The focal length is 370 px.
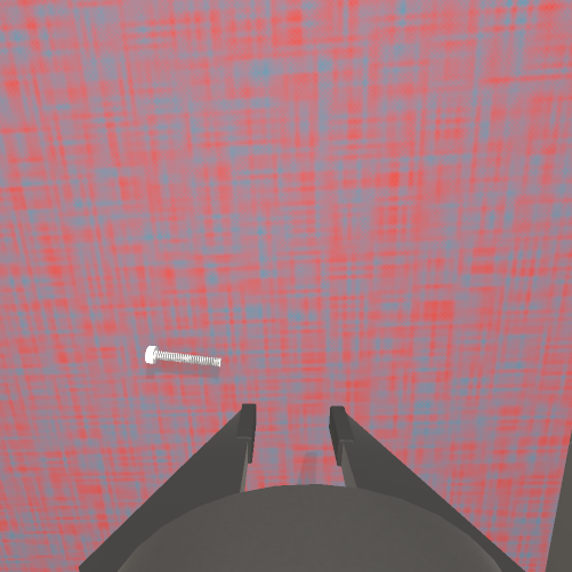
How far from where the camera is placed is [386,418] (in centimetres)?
17.0

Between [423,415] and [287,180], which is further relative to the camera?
[423,415]

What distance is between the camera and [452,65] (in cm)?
13.7

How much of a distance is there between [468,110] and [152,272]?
0.449 feet

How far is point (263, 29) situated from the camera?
13.4 cm

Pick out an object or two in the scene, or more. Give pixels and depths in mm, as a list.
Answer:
- bolt (178, 357): 157 mm

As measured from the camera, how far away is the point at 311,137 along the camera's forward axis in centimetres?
14.2

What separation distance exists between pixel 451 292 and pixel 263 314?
0.259 feet

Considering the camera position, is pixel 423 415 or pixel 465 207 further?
pixel 423 415

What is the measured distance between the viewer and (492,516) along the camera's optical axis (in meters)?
0.18

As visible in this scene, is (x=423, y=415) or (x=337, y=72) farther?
(x=423, y=415)

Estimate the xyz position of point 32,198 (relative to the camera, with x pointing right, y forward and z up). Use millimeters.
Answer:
(-102, 147, 35)

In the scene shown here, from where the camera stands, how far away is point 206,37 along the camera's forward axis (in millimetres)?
134

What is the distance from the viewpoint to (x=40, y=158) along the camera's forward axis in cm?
14.3

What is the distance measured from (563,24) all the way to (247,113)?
0.11 metres

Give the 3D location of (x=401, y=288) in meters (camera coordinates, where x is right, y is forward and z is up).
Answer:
(0.048, 0.156, -0.001)

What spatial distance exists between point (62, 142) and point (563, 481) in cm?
26.9

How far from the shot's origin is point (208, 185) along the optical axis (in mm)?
146
